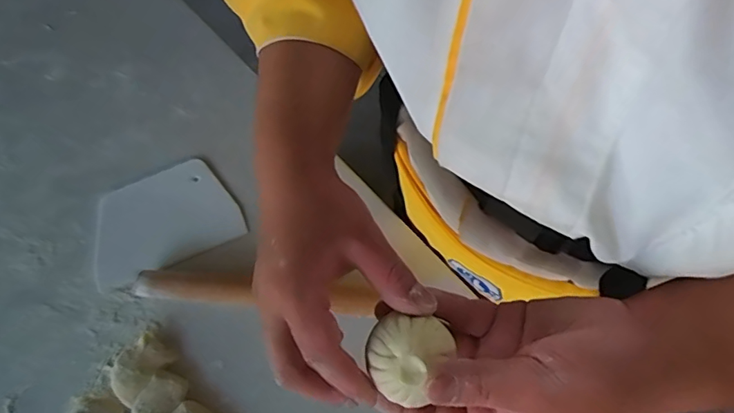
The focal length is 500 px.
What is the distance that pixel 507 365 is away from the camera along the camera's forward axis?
0.778 feet

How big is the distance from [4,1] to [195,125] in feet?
1.101

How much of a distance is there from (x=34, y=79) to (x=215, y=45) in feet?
0.708

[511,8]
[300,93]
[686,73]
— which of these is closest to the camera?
[686,73]

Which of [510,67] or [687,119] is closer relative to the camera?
[687,119]

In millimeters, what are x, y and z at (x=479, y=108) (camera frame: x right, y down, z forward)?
(50, -44, 224)

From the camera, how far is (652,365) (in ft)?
0.786

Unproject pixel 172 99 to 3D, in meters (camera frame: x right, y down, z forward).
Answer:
(-0.226, -0.125, 0.585)

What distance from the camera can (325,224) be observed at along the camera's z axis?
266 mm

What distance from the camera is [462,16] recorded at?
0.200m

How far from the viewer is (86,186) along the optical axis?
21.18 inches

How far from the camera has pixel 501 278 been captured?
0.395 m

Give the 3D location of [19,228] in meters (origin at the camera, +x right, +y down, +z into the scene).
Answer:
(-0.360, 0.023, 0.521)

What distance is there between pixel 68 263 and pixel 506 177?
0.458 meters

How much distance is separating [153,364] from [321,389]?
250mm

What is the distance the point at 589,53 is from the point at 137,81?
54.5cm

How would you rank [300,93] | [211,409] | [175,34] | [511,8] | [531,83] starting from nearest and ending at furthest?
[511,8] < [531,83] < [300,93] < [211,409] < [175,34]

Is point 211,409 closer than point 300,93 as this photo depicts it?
No

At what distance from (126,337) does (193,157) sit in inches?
7.57

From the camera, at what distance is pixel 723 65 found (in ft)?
0.532

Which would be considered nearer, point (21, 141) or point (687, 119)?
point (687, 119)

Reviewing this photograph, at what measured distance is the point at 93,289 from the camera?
0.489 m

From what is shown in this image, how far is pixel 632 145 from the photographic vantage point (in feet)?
0.700
